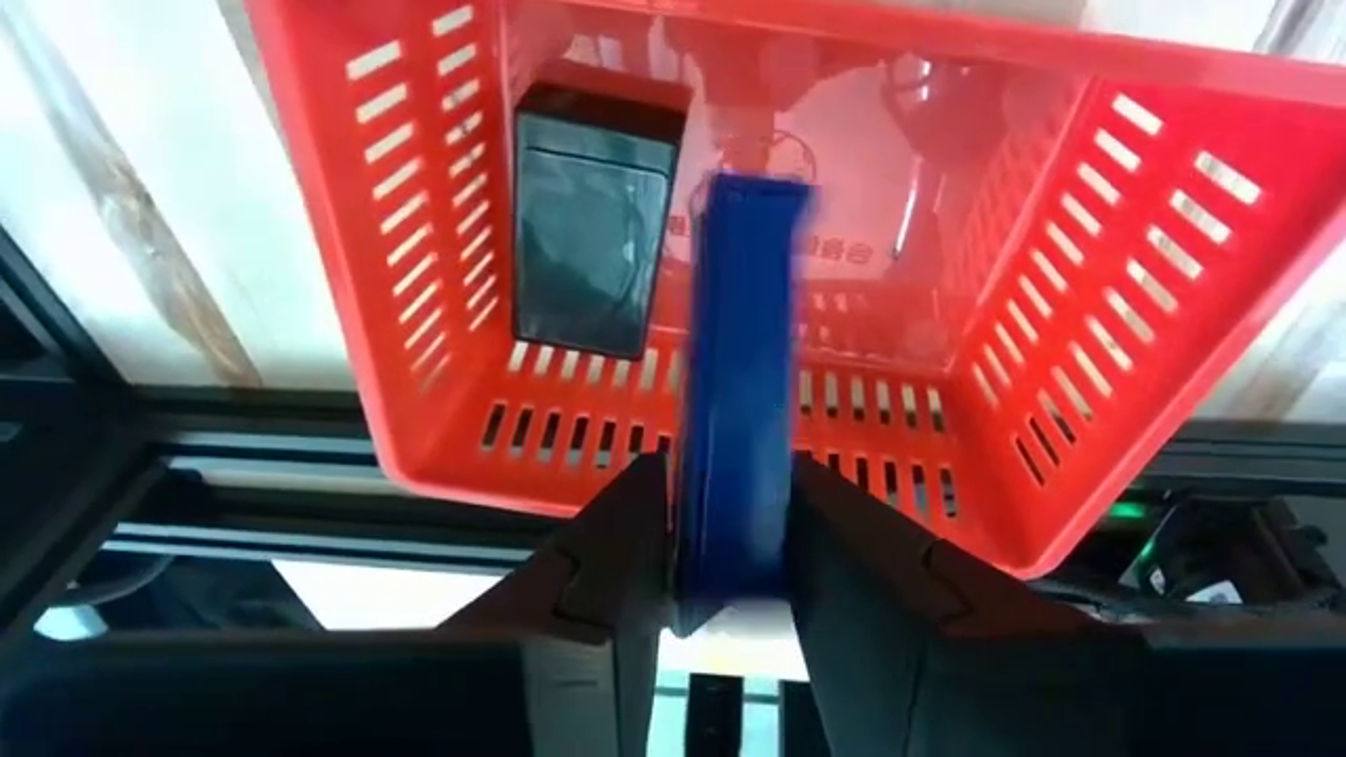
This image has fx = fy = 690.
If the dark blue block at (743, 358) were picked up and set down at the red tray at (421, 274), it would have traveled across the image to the left.
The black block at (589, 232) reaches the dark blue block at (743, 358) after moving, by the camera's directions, 0.027 m to the right, 0.029 m down and 0.062 m back.
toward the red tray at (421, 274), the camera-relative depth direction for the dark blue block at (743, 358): farther
